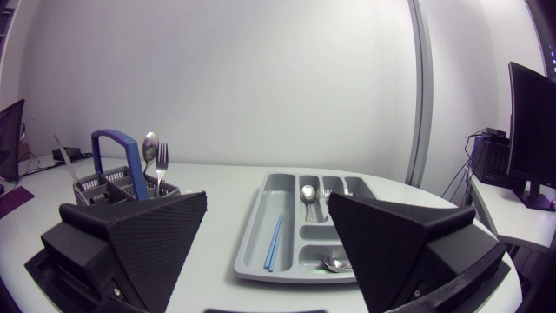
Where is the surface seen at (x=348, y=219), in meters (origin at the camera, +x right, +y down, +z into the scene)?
(0.039, 0.036, 0.088)

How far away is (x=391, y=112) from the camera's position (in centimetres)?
77.6

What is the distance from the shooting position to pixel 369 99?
76.5cm

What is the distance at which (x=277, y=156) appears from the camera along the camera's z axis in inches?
32.17

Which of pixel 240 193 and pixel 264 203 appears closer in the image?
pixel 264 203

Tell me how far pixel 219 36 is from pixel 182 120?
386 millimetres

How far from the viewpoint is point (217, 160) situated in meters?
0.817

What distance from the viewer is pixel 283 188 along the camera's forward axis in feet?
1.852

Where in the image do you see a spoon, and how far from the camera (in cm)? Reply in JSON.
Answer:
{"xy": [149, 145], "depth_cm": 31.5}

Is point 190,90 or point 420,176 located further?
point 190,90

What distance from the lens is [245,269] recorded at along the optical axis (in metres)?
0.234

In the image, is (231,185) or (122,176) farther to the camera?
(231,185)

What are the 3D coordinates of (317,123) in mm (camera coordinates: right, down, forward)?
(193, -92, 789)

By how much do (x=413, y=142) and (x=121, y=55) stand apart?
134.9 cm

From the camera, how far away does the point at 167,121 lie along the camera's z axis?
776 millimetres

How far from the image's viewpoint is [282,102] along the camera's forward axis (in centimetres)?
76.8

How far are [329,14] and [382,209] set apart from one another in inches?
34.61

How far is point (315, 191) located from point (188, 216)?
1.588 feet
